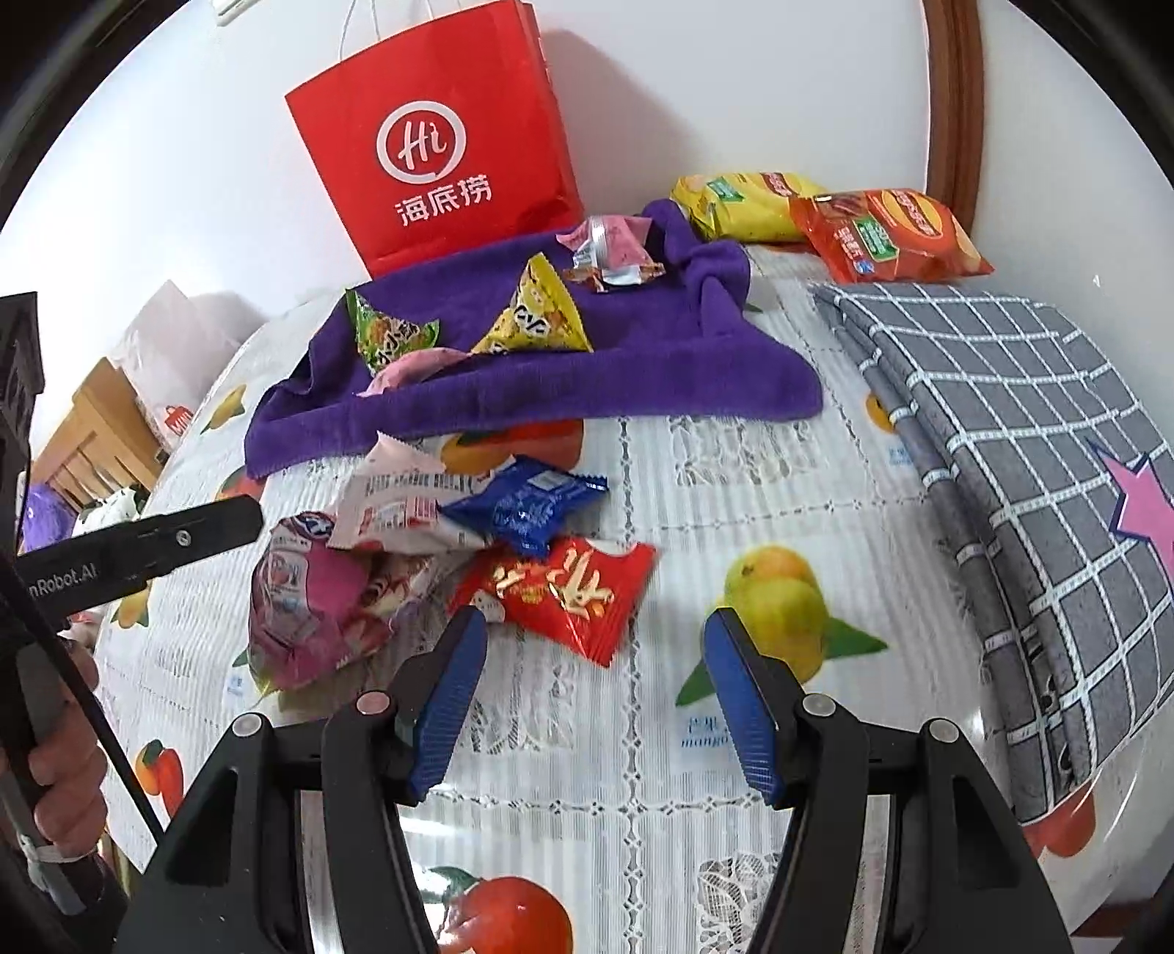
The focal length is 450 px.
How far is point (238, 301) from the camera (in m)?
0.48
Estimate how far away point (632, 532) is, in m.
0.20
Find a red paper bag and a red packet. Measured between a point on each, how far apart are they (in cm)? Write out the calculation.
Red paper bag: at (441, 140), depth ≈ 28.1 cm
Red packet: at (569, 588), depth ≈ 17.0 cm
Offset in the image plane ≈ 36.7 cm
Depth offset = 28.1 - 17.0 = 11.1 cm
Straight-line distance = sqrt(offset in the image plane^2 + depth offset^2) = sqrt(36.7^2 + 11.1^2) = 38.3 cm
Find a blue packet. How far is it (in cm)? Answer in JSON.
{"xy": [525, 507], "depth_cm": 18.7}
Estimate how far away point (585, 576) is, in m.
0.17
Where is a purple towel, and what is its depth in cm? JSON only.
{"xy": [660, 368], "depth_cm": 22.3}
